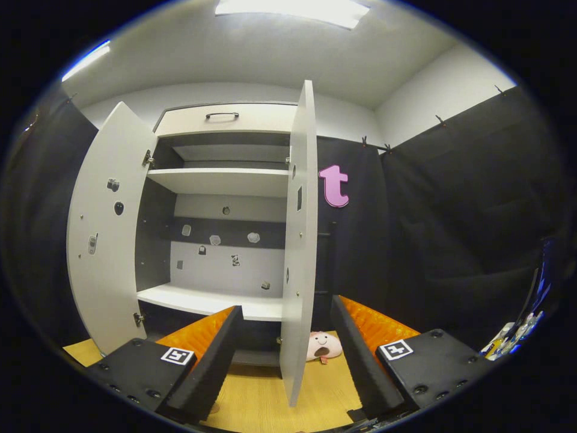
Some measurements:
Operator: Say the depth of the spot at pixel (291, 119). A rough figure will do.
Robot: 589 millimetres
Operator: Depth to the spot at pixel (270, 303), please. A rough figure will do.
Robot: 646 millimetres
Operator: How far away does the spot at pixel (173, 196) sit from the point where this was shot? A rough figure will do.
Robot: 774 millimetres
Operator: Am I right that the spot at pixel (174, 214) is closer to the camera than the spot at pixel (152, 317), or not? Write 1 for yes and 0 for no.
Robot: 0
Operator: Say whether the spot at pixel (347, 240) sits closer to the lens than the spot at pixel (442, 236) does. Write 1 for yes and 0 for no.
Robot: 0
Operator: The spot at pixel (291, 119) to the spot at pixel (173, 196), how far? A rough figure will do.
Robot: 636 millimetres
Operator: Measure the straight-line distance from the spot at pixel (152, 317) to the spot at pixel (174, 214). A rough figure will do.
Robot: 541 millimetres
